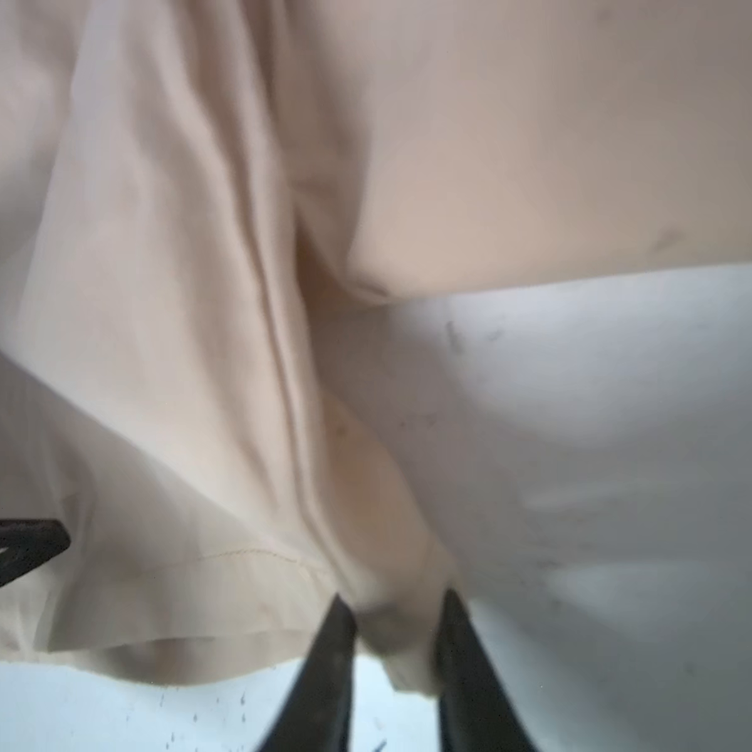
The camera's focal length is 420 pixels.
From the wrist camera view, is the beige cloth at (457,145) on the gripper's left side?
No.
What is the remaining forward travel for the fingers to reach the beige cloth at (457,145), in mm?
25 mm.
